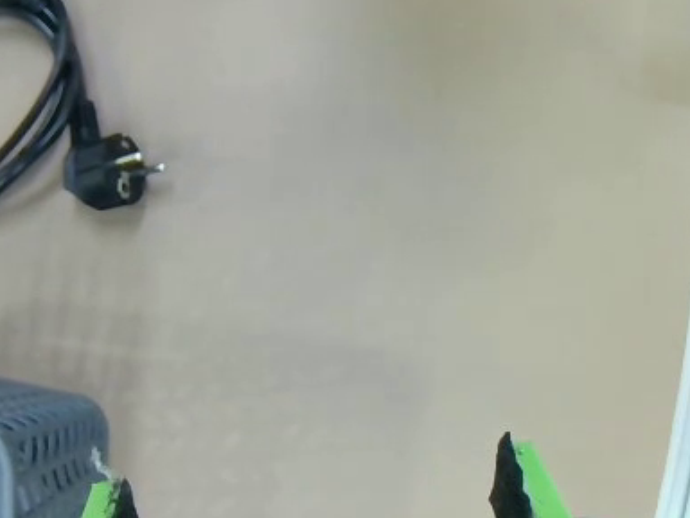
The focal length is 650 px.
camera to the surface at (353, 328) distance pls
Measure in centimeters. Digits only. 33.0
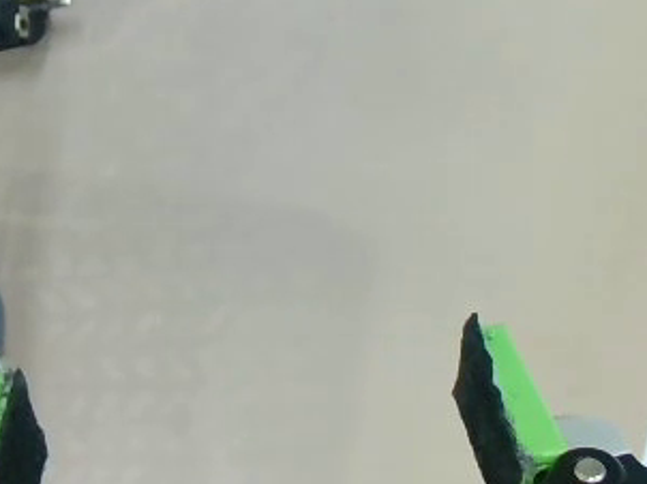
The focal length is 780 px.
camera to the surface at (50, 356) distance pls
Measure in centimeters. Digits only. 33.5
